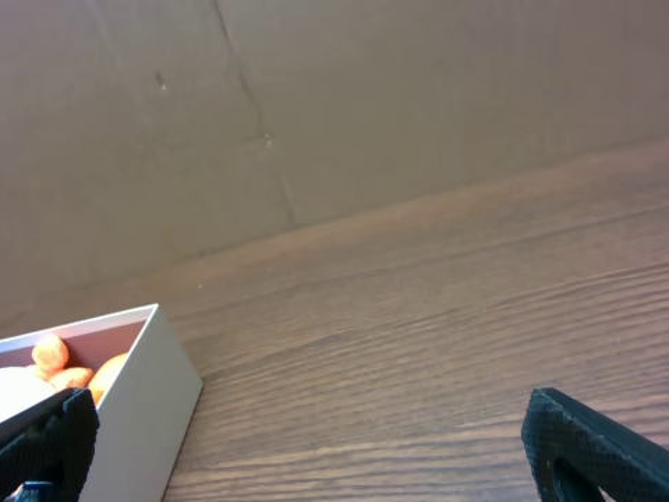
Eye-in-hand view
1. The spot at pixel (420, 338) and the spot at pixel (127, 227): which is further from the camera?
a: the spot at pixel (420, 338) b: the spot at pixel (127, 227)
b: the spot at pixel (127, 227)
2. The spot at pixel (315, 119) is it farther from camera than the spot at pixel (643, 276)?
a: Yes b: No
a: Yes
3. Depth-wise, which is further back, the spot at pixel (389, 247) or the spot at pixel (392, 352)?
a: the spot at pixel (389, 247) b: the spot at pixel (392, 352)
a: the spot at pixel (389, 247)
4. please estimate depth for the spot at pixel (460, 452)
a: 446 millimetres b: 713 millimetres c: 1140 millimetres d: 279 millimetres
d: 279 millimetres
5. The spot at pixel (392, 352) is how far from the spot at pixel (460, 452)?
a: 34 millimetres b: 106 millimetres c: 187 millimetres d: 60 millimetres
b: 106 millimetres
